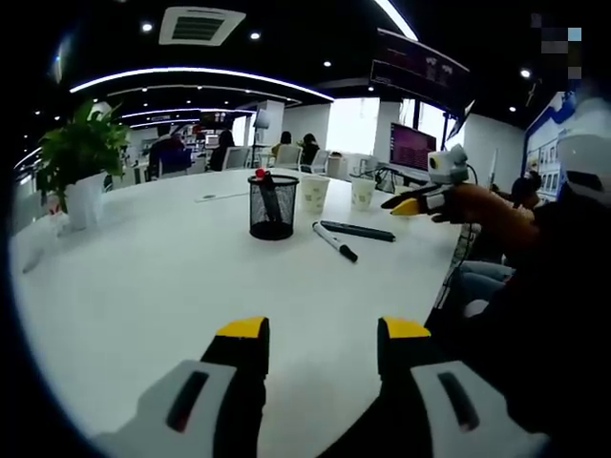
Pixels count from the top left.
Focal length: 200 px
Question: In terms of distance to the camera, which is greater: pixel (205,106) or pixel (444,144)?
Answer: pixel (205,106)

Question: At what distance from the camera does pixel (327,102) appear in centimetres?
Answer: 517 cm

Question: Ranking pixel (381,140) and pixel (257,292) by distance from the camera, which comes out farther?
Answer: pixel (381,140)

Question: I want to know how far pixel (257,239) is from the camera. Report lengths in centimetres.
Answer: 33 cm

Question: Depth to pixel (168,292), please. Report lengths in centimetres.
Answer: 18 cm

